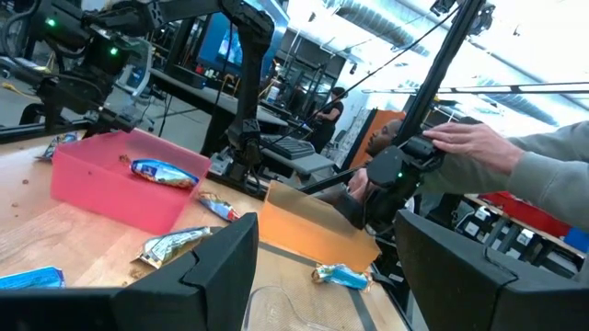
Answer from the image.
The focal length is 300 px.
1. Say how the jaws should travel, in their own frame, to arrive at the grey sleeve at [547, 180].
right by 32.9 cm, then down by 9.7 cm, then forward by 27.6 cm
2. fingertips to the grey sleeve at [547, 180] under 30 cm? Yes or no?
no
